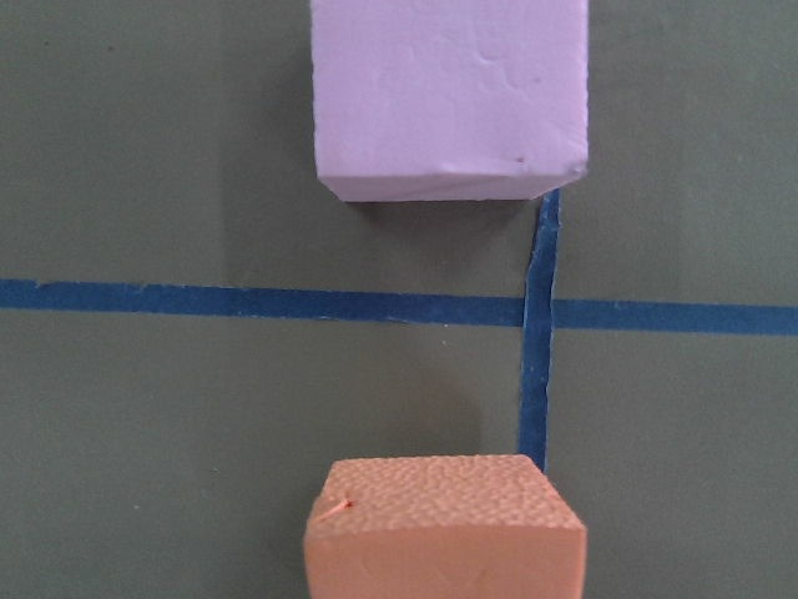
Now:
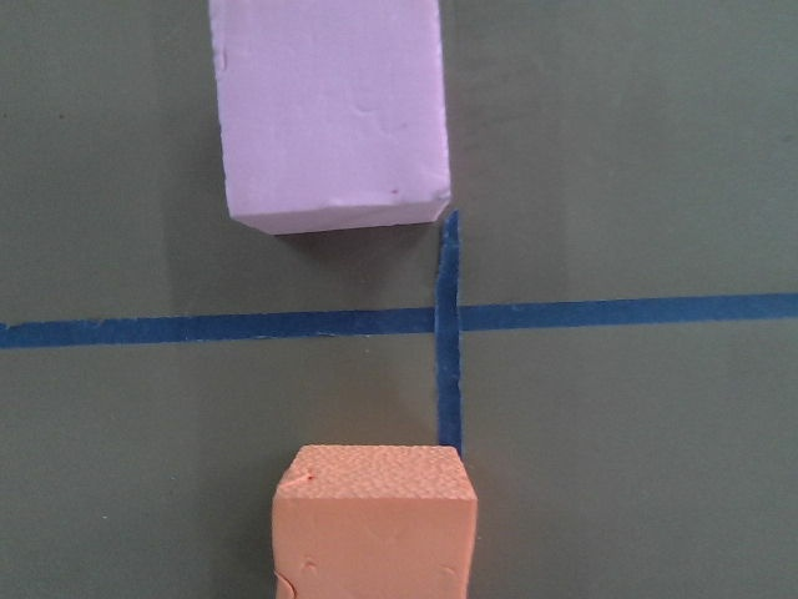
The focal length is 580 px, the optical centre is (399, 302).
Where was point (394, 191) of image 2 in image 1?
[519, 159]
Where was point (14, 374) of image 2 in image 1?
[44, 340]
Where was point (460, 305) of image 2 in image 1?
[555, 297]
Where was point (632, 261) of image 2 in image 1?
[758, 261]
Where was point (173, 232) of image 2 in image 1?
[232, 191]
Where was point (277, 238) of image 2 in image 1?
[348, 206]
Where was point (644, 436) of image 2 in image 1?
[749, 461]
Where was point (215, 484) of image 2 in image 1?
[261, 478]
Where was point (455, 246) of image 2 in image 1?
[554, 229]
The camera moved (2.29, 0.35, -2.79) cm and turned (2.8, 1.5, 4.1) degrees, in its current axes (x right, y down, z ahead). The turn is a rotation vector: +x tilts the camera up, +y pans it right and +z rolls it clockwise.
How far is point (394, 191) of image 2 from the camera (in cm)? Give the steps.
In image 1: (519, 159)
Lens distortion: small
Corrected for the turn = (519, 159) rotated by (-2.8, -1.5, -4.1) degrees = (493, 182)
Shift in x = 493 - 394 = 99 px
Pixels from centre = 493 - 399 = 94 px
Depth = (focal length * move right - pixels from centre * move ahead) / shift = (580 * 2.29 - 94 * (-2.79)) / 99 = (1328.2 - (-262.26)) / 99 = 1590.46 / 99 = 16.1 cm
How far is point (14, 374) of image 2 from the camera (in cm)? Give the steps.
In image 1: (44, 340)
Lens distortion: small
Corrected for the turn = (44, 340) rotated by (-2.8, -1.5, -4.1) degrees = (25, 396)
Shift in y = 396 - 374 = 22 px
Pixels from centre = 396 - 302 = 94 px
Depth = (focal length * move down - pixels from centre * move ahead) / shift = (580 * 0.35 - 94 * (-2.79)) / 22 = (203 - (-262.26)) / 22 = 465.26 / 22 = 21.1 cm
